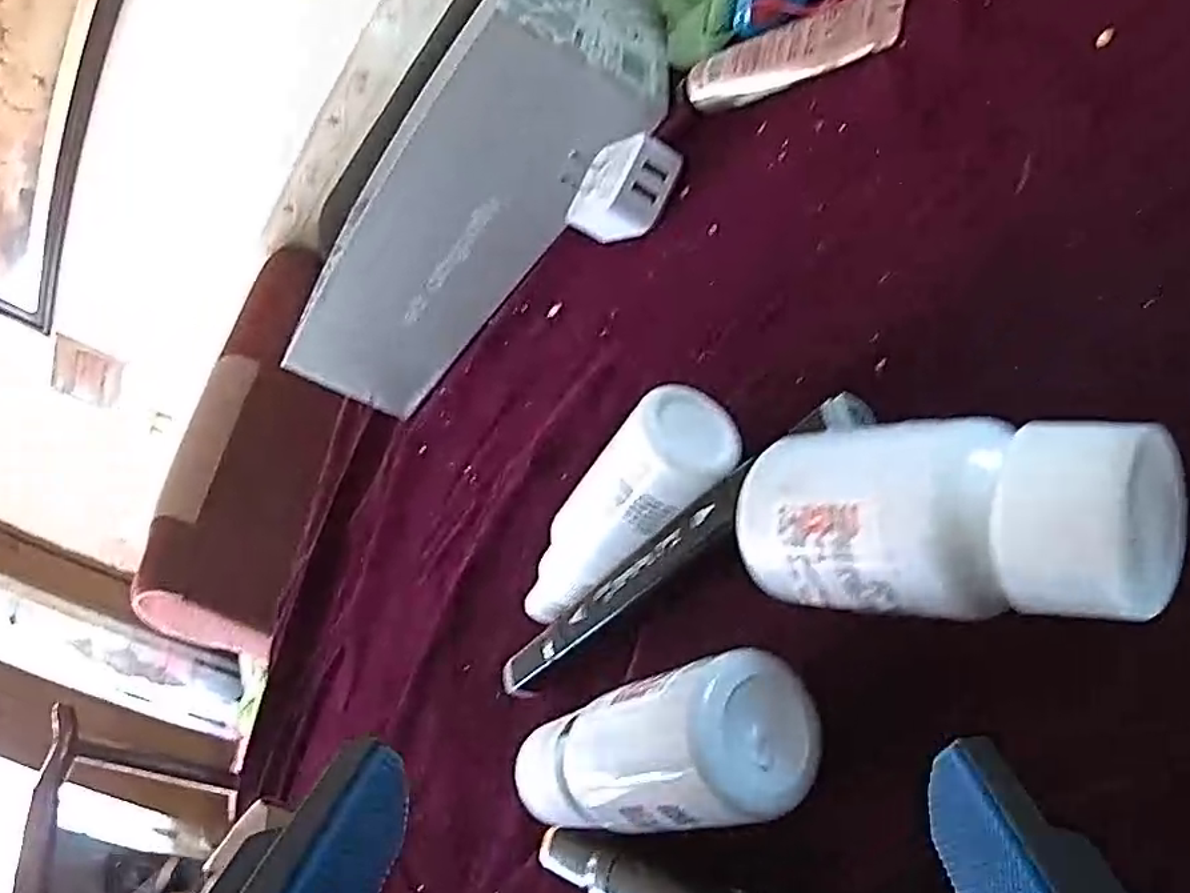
Query: Work out which of the grey box at (559, 68) and the white pill bottle at (944, 520) is closer to the camera.
A. the white pill bottle B. the grey box
Result: A
Query: How wide is the white pill bottle at (944, 520), so I know how far to open the claw?
A. 6.7 centimetres B. 3.2 centimetres
Result: B
